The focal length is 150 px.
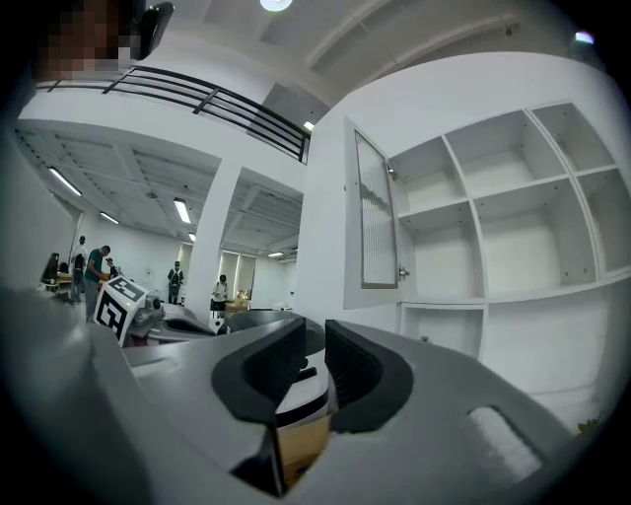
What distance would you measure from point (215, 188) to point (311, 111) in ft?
12.741

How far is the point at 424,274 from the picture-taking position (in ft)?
1.955

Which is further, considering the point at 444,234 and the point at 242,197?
the point at 242,197

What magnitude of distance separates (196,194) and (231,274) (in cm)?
382.9

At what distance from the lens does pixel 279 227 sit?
3.282m

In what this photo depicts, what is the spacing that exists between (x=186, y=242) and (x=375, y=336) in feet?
21.875

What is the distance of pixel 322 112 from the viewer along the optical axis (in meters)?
3.233

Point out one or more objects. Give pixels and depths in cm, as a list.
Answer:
- small knob (402, 272): 47.8 cm

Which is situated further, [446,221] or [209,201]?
[209,201]

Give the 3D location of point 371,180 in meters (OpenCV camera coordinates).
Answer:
(0.182, -0.229, 0.450)

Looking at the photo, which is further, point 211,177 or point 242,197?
point 242,197

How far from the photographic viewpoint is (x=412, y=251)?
618 millimetres

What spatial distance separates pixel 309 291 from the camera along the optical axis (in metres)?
1.277

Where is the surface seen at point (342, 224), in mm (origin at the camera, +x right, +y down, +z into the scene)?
(197, -194, 1086)

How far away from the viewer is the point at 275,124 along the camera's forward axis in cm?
171.1

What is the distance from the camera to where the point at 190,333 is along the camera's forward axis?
0.571ft

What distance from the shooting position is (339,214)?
3.701 ft

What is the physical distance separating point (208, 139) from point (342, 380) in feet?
5.971
